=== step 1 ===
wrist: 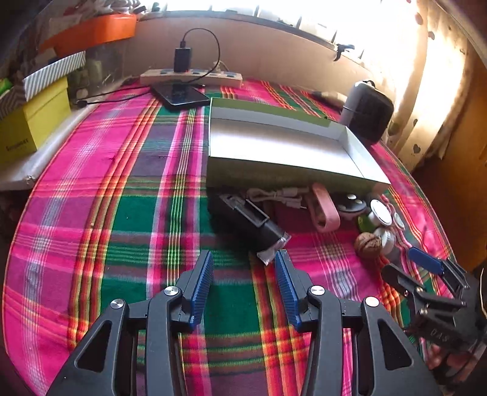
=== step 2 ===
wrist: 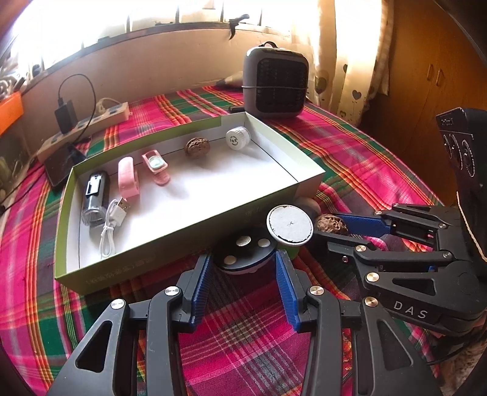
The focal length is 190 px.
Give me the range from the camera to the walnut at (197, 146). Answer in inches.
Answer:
Its depth is about 7.7 in.
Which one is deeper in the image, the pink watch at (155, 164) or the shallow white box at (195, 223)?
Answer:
It would be the pink watch.
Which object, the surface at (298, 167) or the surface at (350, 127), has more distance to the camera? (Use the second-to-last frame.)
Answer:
It's the surface at (350, 127).
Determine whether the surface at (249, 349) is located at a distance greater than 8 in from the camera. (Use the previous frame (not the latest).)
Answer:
no
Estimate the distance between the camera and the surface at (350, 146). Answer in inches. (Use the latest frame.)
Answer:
It's roughly 10.8 in from the lens.
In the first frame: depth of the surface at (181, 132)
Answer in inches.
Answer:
It's roughly 8.7 in from the lens.
